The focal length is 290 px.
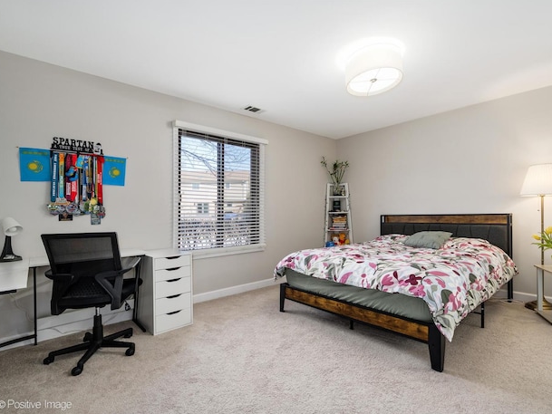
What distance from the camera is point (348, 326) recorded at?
274cm

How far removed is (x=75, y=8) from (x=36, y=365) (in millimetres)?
2500

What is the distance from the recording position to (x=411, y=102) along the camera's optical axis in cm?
360

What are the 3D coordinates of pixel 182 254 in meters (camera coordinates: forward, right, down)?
(2.79, -0.91, 0.46)

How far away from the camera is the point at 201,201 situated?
3.55 m

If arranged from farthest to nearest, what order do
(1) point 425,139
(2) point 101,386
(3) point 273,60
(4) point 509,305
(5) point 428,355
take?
(1) point 425,139 → (4) point 509,305 → (3) point 273,60 → (5) point 428,355 → (2) point 101,386

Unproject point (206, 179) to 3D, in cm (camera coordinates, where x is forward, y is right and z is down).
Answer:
(360, -88, -34)

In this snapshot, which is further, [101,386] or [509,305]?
[509,305]

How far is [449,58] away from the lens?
100 inches

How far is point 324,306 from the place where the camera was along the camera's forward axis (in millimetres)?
2746

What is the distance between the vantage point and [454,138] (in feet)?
12.8

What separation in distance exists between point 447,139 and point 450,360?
298cm

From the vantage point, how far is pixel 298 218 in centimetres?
469

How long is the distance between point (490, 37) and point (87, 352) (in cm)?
390

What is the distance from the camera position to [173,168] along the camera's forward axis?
332 centimetres

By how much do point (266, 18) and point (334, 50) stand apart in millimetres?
684

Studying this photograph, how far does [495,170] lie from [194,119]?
12.4 feet

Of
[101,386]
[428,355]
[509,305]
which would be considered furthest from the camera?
[509,305]

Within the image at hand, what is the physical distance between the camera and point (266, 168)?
166 inches

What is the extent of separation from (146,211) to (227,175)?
113 cm

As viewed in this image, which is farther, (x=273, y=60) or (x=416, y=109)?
(x=416, y=109)

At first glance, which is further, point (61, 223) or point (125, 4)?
point (61, 223)

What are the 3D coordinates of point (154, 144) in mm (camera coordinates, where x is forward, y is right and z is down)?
(3196, -1355, -699)
